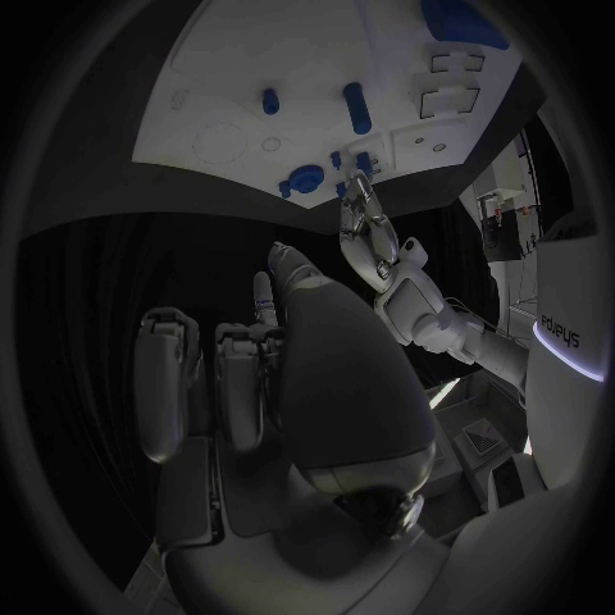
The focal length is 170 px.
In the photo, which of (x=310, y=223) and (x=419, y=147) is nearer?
(x=419, y=147)

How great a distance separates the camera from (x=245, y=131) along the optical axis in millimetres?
143

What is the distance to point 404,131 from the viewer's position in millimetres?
163

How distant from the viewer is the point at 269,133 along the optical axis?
0.517 feet

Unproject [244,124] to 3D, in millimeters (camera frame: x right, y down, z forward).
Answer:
(-63, -153, 134)

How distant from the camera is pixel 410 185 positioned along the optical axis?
1.139ft

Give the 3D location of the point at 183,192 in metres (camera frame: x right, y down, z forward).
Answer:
(-0.188, -0.143, 0.206)

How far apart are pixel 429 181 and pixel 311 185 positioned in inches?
12.59

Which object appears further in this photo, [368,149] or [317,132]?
[368,149]

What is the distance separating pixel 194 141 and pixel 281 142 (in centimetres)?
10.5

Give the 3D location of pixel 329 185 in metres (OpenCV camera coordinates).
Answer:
(0.054, -0.202, 0.319)

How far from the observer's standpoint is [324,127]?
0.148m

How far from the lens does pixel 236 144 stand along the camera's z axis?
157 mm

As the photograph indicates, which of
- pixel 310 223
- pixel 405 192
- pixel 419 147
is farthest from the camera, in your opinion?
pixel 310 223

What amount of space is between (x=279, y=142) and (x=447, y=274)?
1.517 meters

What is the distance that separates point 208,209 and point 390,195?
1.503 ft

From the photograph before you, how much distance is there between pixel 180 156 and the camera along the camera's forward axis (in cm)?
13.7

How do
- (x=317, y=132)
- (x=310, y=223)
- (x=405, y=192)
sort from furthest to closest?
(x=310, y=223) → (x=405, y=192) → (x=317, y=132)

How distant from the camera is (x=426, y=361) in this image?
101.9 centimetres

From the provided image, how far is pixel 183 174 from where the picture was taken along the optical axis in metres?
0.170

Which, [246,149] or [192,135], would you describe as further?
[246,149]

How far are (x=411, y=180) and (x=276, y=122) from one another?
35.5 centimetres

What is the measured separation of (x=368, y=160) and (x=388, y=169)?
10.2 cm
